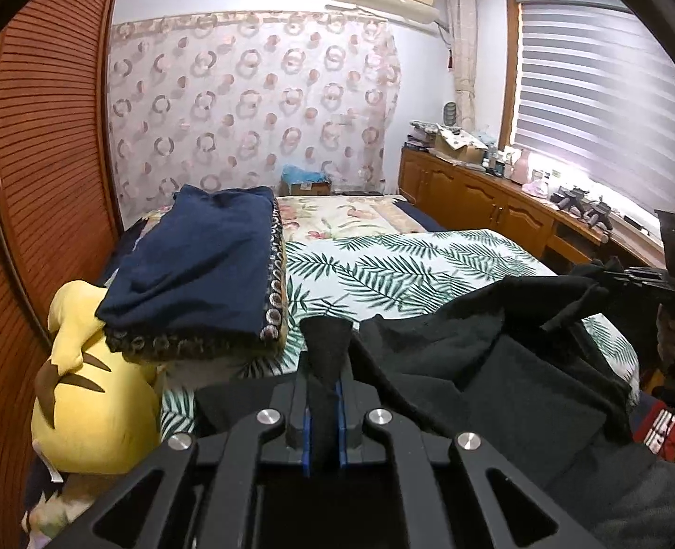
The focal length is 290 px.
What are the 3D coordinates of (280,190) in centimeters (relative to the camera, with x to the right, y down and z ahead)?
(-43.2, -64.7, 212.0)

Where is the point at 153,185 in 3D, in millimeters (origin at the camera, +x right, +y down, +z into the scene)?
(-1333, -670, 1728)

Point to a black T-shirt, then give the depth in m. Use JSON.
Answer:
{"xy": [491, 377], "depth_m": 0.229}

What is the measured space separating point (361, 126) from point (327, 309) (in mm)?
2109

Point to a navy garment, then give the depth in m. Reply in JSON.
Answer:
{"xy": [205, 259], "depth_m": 0.242}

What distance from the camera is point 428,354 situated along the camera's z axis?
23.1 centimetres

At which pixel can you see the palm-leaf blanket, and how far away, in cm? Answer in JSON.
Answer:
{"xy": [402, 269], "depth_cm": 44.1}

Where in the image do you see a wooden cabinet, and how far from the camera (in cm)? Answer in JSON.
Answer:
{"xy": [482, 203], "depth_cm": 160.4}

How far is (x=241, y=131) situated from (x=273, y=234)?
1.880 meters

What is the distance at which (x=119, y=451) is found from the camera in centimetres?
24.6

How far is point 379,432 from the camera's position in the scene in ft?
0.225

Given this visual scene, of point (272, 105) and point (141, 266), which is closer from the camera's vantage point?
point (141, 266)

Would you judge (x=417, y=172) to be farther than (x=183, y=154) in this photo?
Yes

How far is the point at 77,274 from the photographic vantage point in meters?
0.636

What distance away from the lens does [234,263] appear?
251 millimetres

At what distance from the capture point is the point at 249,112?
1746 millimetres

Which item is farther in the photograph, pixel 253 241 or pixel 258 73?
pixel 258 73

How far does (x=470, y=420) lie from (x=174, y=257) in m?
0.304

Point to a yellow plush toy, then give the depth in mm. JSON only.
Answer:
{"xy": [88, 396], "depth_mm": 255}

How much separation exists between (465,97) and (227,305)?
2.440 m

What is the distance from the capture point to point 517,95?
1.505 metres

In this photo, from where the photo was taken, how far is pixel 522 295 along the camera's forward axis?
0.280m
